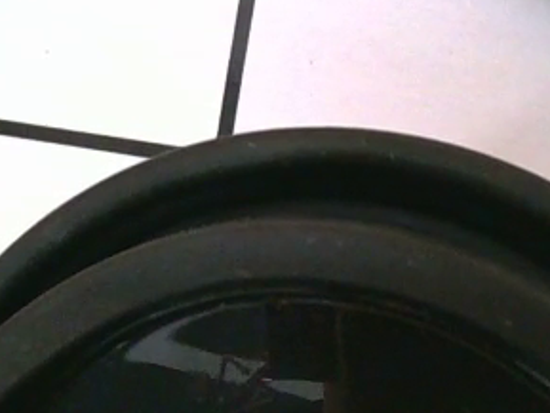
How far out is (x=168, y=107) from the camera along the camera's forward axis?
0.19 m

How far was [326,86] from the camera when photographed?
0.18m

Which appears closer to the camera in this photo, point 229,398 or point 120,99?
point 229,398

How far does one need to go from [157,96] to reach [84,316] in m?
0.14

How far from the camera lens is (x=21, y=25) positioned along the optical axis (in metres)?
0.20

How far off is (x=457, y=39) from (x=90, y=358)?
0.14 meters

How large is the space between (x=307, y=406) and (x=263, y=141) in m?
0.02

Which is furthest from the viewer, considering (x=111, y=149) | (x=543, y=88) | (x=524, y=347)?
(x=111, y=149)

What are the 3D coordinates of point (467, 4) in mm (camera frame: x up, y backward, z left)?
(45, -173, -43)

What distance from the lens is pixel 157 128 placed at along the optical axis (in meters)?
0.19

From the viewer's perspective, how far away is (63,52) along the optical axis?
19.7cm

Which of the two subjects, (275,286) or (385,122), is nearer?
(275,286)

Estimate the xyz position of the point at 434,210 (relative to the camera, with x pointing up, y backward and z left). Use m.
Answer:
(0.000, -0.067, -0.014)

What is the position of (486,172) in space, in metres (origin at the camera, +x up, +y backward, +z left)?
(0.003, -0.066, -0.019)

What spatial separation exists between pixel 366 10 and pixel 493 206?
0.399 ft

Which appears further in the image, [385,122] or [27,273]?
[385,122]

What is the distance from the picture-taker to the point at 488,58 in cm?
17.1

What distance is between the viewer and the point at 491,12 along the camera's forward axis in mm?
171

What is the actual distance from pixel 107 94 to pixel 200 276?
5.71 inches

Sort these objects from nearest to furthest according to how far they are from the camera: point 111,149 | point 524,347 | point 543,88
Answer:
point 524,347
point 543,88
point 111,149

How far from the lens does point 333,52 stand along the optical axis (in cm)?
18.0

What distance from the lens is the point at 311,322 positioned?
0.06m
